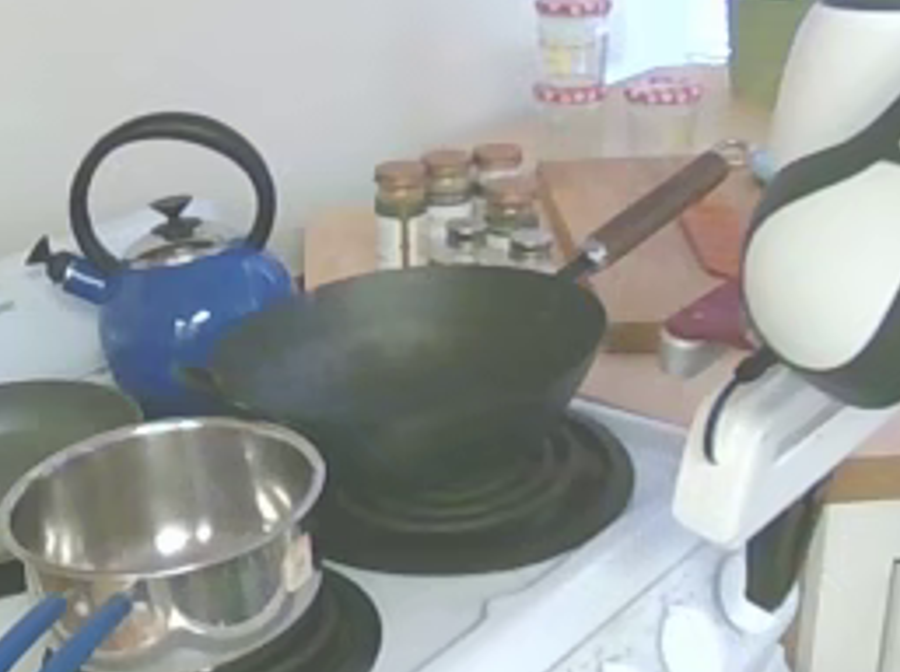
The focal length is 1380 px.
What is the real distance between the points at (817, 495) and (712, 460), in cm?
12.6
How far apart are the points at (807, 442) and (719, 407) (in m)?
0.079
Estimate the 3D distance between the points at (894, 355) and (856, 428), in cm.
23.3
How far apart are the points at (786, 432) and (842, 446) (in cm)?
7.3
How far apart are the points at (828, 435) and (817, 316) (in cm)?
20.3
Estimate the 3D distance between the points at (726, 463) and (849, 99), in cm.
17.3
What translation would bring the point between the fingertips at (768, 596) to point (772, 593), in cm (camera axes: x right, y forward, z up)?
-0.3, -1.4, 0.5
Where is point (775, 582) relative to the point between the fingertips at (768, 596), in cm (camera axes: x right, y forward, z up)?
-0.3, -2.1, 1.2
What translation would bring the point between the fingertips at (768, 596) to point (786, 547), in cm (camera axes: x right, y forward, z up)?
-0.5, -4.1, 3.5
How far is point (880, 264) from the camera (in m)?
0.492
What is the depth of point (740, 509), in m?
0.647
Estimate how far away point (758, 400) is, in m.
0.639
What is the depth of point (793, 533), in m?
0.731
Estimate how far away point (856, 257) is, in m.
0.498
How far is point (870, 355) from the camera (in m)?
0.505
